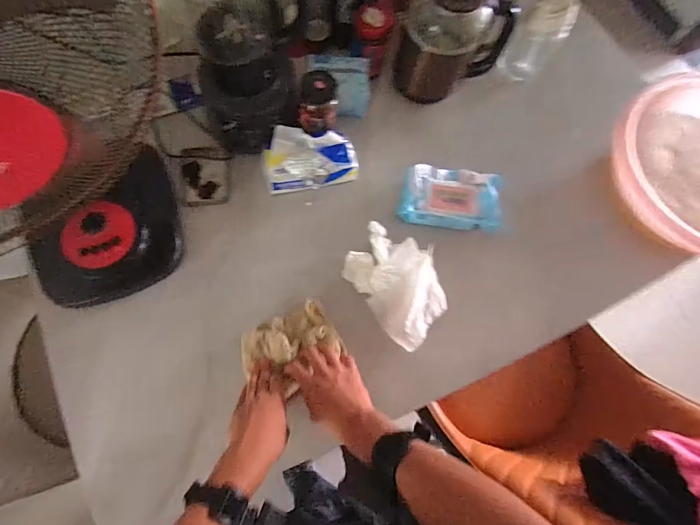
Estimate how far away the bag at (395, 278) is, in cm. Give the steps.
Edge pixels: (350, 251), (441, 316)
Physical span: about 19.0 cm
Apparent span = sqrt((441 - 350)^2 + (316 - 251)^2) = 112 px
Focal length: about 370 px
Distance from the camera = focal length * physical span / apparent span = 370 * 19.0 / 112 = 62.8 cm
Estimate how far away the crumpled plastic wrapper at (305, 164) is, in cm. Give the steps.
Edge pixels: (263, 162), (358, 162)
Physical span: about 17.2 cm
Apparent span = 358 - 263 = 95 px
Distance from the camera = focal length * physical span / apparent span = 370 * 17.2 / 95 = 67.0 cm
